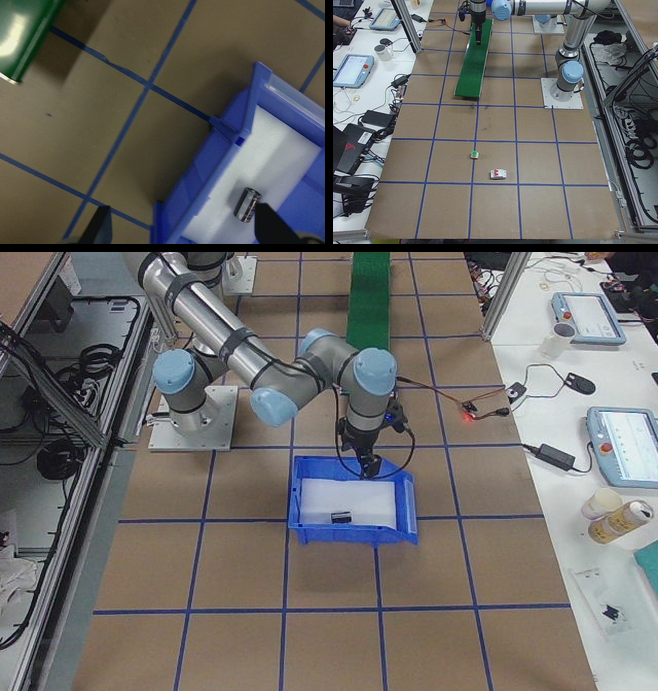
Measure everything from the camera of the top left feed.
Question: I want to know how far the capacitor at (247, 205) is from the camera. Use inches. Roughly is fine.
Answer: 16in

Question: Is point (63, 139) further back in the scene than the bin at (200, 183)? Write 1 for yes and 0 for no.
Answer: 1

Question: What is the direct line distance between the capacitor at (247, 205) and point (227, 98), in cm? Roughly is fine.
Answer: 19cm

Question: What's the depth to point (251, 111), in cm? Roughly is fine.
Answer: 28cm

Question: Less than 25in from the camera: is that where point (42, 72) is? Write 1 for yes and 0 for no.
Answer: 1

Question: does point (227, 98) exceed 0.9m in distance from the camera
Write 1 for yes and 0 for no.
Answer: 0

